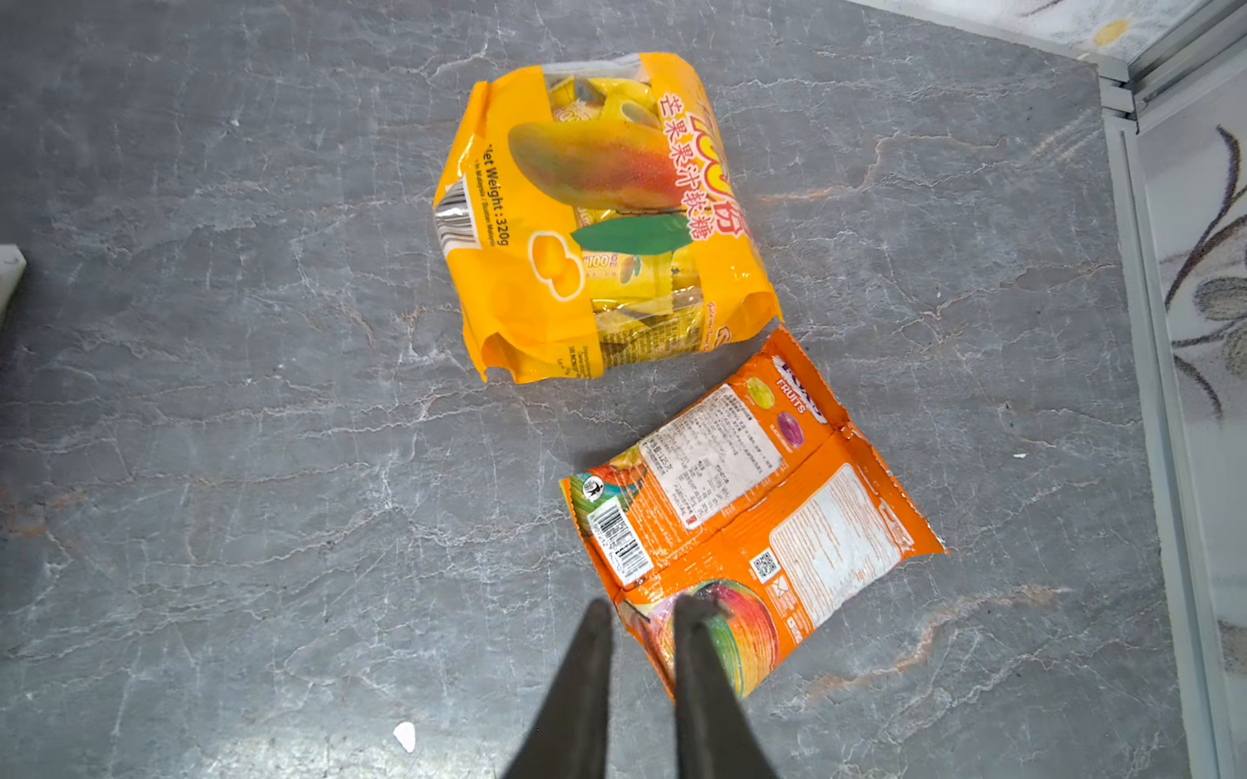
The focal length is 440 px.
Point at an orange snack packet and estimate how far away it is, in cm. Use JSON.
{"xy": [755, 509], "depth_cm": 21.3}
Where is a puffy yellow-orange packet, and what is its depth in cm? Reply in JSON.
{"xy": [604, 261], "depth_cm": 20.3}
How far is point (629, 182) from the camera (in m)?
0.21
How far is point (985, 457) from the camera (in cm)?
26.7
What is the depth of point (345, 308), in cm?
24.0
